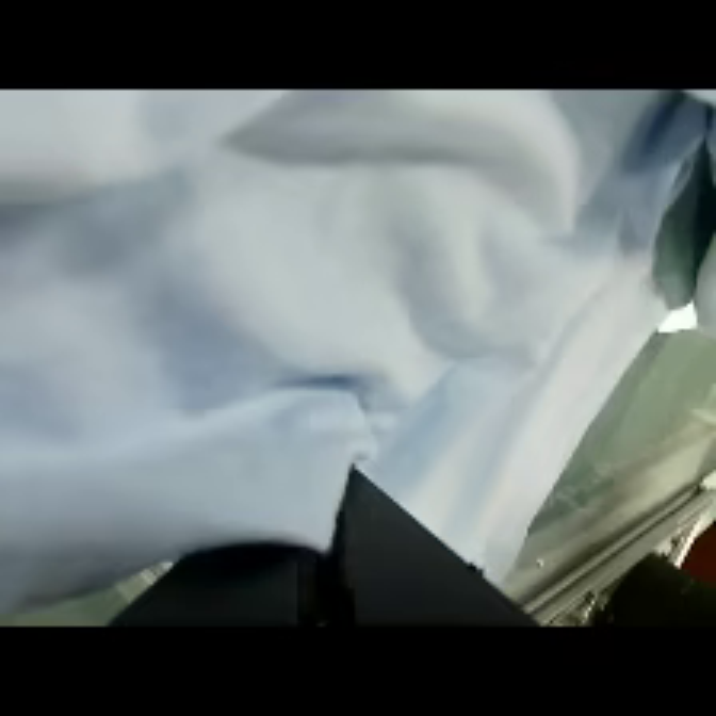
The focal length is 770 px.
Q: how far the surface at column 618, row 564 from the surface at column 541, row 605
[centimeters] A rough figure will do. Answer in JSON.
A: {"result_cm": 8}
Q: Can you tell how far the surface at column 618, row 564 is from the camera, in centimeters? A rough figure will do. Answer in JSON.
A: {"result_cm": 47}
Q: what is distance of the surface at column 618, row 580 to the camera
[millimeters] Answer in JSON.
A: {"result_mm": 478}
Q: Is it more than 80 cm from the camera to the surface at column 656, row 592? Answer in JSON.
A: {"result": false}
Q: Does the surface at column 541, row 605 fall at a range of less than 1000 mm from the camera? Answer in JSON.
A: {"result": true}
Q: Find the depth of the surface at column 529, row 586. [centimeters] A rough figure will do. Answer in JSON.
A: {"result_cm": 40}
